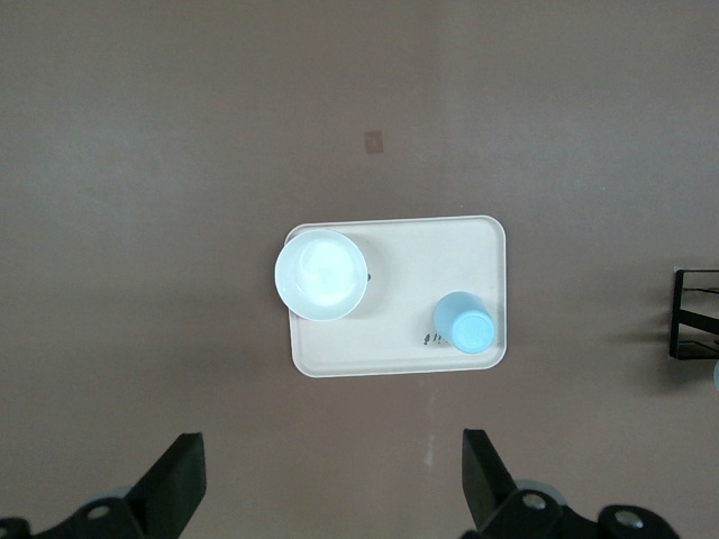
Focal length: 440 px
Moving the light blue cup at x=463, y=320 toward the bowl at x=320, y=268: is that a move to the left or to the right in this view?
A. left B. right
A
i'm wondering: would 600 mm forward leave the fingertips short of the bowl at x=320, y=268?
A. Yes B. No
B
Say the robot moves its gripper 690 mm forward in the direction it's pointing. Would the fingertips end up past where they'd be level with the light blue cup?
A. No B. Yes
B
